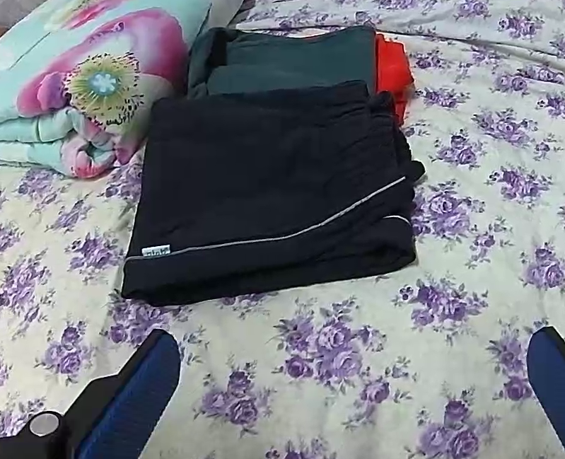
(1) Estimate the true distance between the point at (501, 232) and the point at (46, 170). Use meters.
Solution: 0.531 meters
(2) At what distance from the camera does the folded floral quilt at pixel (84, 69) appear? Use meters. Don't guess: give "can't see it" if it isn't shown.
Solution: 0.433 meters
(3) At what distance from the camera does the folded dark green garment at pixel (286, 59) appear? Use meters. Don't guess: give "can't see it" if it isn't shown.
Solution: 0.505 meters
